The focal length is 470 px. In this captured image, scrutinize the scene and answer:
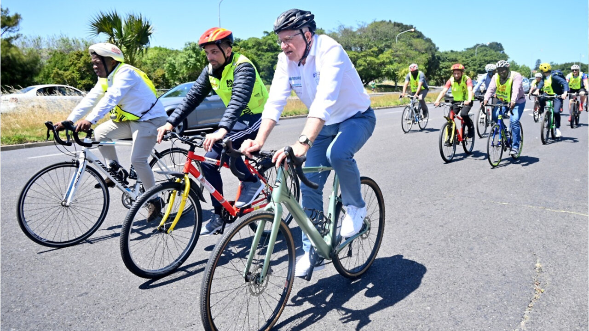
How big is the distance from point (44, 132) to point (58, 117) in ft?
8.96

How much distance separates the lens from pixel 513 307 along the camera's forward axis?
10.7 feet

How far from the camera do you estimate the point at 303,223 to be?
3088mm

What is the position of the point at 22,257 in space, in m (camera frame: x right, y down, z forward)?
(-2.48, 0.84, 4.25)

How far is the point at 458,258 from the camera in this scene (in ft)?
13.6

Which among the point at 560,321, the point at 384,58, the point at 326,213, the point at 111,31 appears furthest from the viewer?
the point at 384,58

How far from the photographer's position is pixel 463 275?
149 inches

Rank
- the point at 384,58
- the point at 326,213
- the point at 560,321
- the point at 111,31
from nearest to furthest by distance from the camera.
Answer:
1. the point at 560,321
2. the point at 326,213
3. the point at 111,31
4. the point at 384,58

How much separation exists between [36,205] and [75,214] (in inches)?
16.2

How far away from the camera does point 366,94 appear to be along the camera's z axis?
3518 mm

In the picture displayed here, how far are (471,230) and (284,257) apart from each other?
2.61 meters

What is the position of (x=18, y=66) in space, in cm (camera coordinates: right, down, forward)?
(-1832, -659, 3094)

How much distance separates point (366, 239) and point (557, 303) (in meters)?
1.44

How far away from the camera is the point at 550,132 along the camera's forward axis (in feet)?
41.8

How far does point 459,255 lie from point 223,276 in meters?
2.44

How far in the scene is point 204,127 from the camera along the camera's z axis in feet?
45.0

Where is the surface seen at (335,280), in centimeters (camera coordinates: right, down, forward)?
(33, 93, 375)

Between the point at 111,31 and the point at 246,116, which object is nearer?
the point at 246,116

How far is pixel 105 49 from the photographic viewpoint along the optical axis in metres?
4.56

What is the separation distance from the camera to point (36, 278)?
3.81 m

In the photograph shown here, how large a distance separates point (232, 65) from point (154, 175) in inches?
62.8

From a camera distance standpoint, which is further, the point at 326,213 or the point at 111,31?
the point at 111,31

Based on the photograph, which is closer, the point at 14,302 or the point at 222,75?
the point at 14,302
